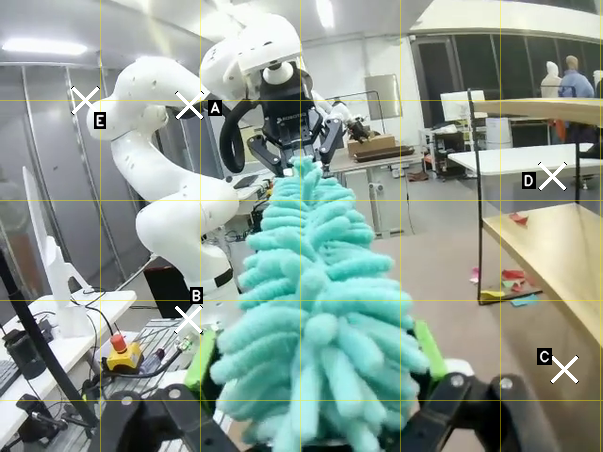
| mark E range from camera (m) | 3.3 |
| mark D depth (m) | 1.3 |
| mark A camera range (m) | 0.7 |
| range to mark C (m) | 0.3 |
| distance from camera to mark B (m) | 0.8 |
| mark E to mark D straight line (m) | 4.5 |
